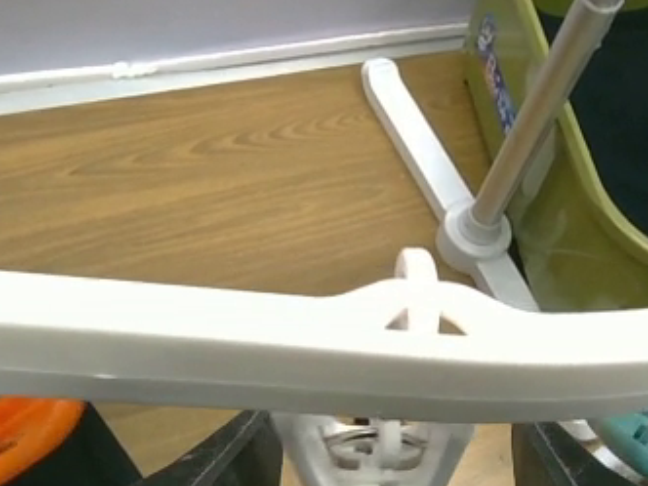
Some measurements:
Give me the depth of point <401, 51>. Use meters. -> 0.730
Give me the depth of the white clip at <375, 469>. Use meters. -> 0.122
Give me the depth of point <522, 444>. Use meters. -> 0.128
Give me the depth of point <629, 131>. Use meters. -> 0.596
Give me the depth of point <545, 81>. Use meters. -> 0.467
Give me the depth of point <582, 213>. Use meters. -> 0.482
